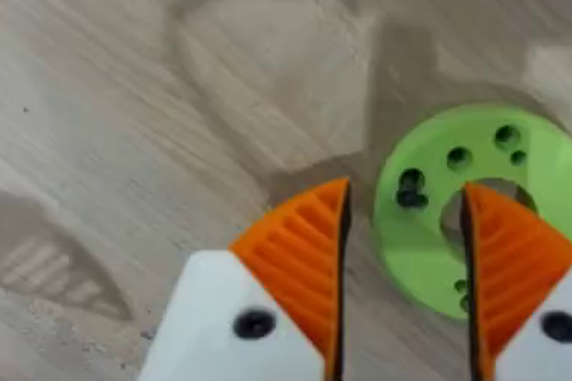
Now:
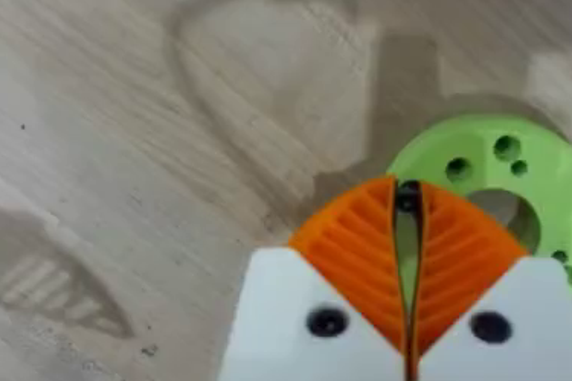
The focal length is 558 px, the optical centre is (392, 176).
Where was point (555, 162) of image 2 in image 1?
[554, 152]
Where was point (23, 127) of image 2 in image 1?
[25, 110]
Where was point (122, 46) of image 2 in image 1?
[125, 30]
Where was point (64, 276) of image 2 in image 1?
[64, 259]
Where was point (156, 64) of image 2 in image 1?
[159, 49]
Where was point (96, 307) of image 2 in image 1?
[97, 290]
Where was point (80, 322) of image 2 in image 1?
[80, 305]
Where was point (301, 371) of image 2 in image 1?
moved
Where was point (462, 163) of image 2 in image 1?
[462, 152]
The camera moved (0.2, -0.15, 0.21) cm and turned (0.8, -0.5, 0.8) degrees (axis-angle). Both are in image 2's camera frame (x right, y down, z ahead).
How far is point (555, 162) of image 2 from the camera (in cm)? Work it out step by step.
In image 1: (554, 152)
Lens distortion: small
Corrected for the turn = (554, 152) rotated by (-0.8, 0.5, -0.8) degrees = (559, 157)
Parallax in y = 157 − 162 = -5 px, too small to triangulate
Depth by eye ≈ 20.6 cm
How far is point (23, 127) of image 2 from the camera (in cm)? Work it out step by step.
In image 1: (25, 110)
Lens distortion: small
Corrected for the turn = (25, 110) rotated by (-0.8, 0.5, -0.8) degrees = (32, 123)
Parallax in x = 32 − 23 = 9 px, too small to triangulate
Depth by eye ≈ 22.0 cm
